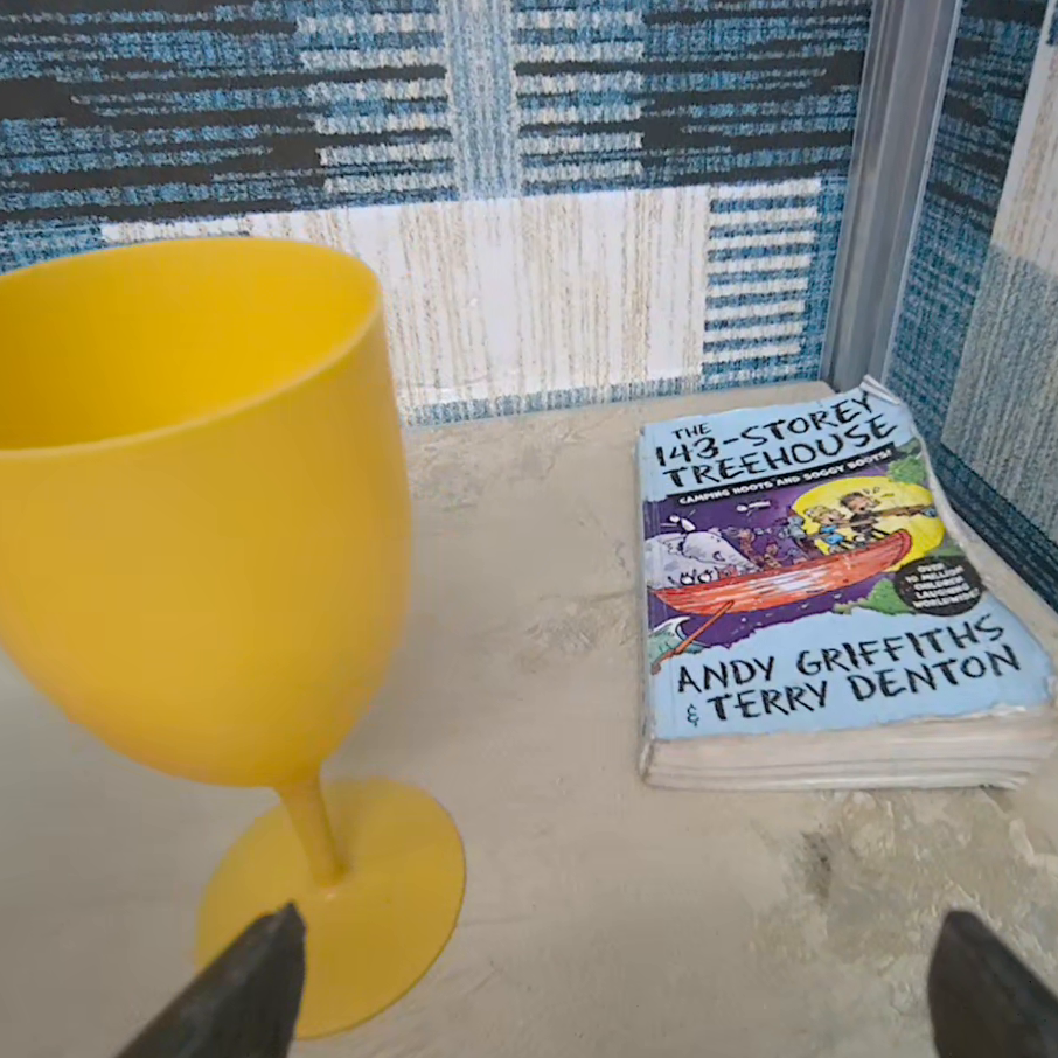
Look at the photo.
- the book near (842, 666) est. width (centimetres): 12.3
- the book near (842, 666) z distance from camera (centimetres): 26.5
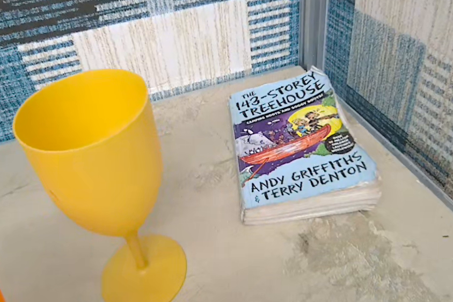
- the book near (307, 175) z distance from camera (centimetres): 35.2
